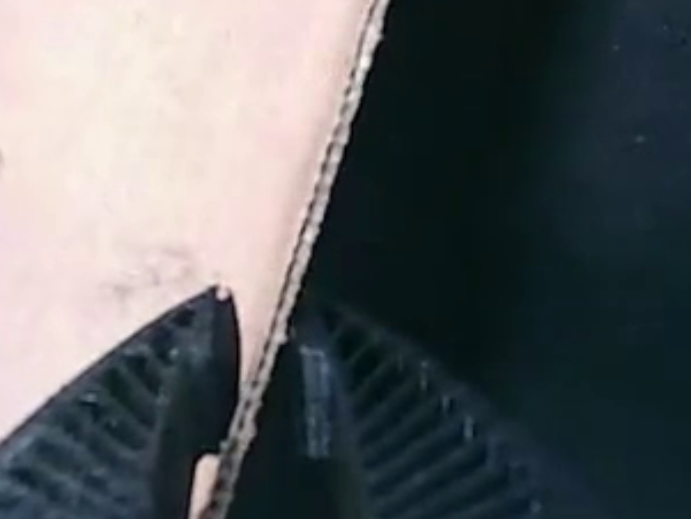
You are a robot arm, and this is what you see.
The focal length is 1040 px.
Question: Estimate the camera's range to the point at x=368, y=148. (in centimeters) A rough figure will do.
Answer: 16 centimeters

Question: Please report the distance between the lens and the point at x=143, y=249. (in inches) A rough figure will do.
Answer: 6 inches

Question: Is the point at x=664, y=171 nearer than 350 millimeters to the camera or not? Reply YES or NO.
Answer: YES

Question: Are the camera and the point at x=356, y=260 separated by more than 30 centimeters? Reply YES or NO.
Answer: NO

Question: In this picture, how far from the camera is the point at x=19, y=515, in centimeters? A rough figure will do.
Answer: 10 centimeters

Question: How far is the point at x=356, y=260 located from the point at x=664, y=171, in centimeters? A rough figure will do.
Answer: 5 centimeters

